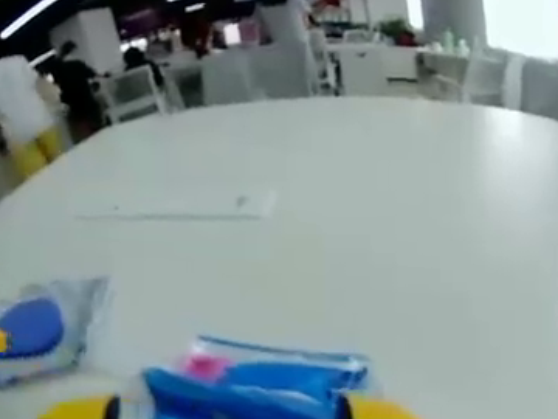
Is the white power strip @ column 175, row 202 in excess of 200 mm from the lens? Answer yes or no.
Yes
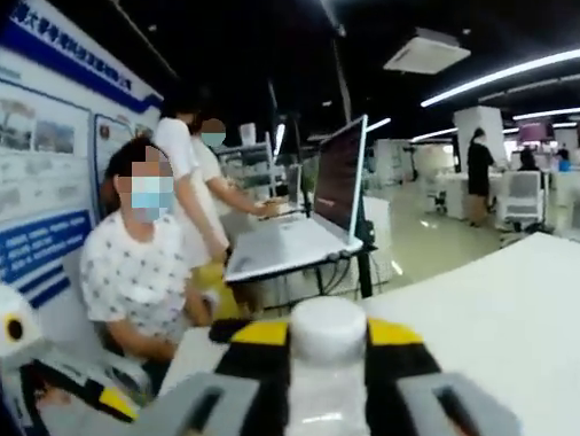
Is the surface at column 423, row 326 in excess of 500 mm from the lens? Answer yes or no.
No
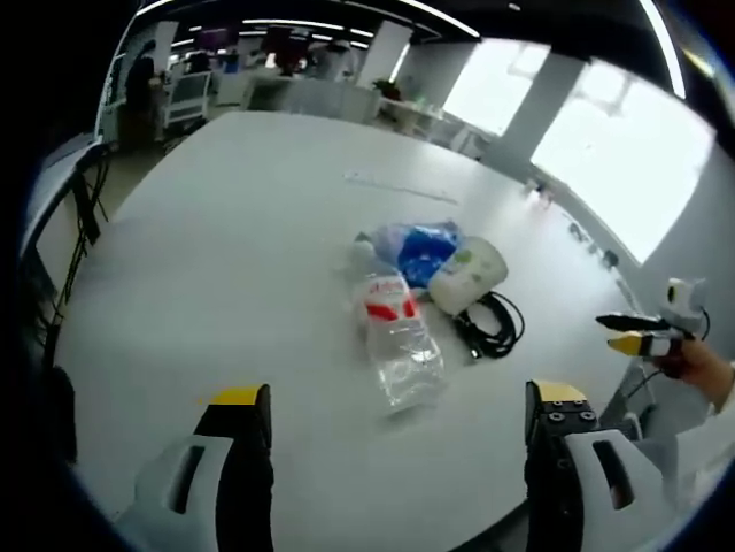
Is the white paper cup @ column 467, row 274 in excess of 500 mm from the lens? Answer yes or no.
No
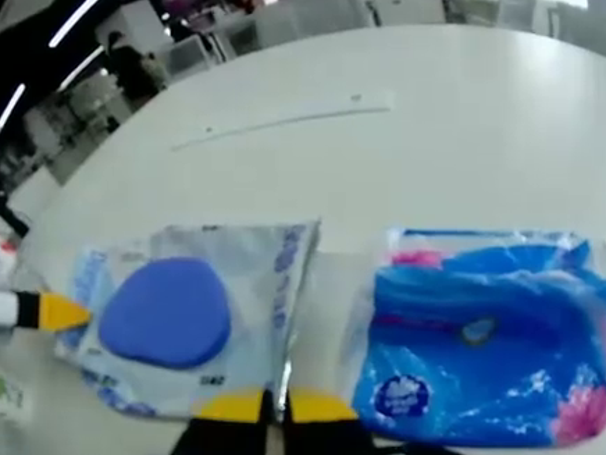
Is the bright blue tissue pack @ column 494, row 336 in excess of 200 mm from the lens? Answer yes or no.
No
